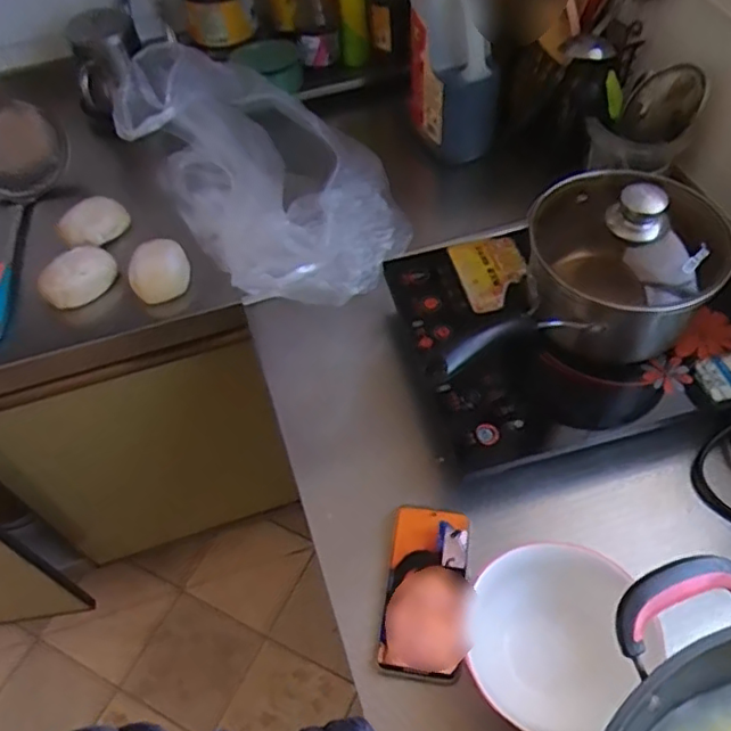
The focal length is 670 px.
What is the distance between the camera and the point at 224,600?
4.506 feet

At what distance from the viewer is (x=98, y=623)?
1.337 m

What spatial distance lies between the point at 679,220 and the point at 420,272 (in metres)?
0.270

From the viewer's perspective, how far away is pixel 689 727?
438mm

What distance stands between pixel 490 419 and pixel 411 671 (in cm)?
24.5

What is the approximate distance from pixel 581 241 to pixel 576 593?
366 mm

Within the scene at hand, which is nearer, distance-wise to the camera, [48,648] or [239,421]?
[239,421]

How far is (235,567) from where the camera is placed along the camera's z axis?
1.370 metres

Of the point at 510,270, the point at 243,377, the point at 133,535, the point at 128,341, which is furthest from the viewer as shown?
the point at 133,535

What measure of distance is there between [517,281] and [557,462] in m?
0.206

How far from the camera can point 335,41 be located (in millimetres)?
1026

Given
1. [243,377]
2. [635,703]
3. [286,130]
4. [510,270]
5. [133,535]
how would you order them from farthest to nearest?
1. [133,535]
2. [243,377]
3. [286,130]
4. [510,270]
5. [635,703]

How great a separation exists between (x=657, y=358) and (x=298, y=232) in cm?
40.9

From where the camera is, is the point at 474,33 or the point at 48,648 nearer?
the point at 474,33

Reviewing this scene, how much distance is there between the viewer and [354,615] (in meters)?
0.621

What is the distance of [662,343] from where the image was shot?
0.665m

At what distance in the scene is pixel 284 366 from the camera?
2.689 feet

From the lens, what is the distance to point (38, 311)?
83.2 cm

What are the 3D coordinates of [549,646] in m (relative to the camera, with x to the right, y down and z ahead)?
(0.152, 0.232, 0.552)

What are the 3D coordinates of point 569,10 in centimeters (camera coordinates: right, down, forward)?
(25.7, -44.6, 84.1)

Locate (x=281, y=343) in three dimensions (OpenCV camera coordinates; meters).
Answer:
(-0.103, -0.027, 0.826)

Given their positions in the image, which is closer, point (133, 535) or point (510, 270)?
point (510, 270)

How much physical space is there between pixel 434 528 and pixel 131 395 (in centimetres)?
53.7
